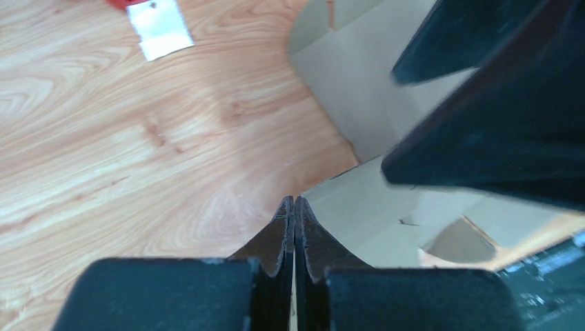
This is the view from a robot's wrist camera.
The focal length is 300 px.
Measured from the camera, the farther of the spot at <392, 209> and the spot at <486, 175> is the spot at <392, 209>.
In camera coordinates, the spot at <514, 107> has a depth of 8 centimeters.
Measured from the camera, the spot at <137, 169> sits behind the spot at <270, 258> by 24 centimeters.
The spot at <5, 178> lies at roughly 31 centimeters from the camera.
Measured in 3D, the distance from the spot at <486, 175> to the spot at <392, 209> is 22 centimeters.
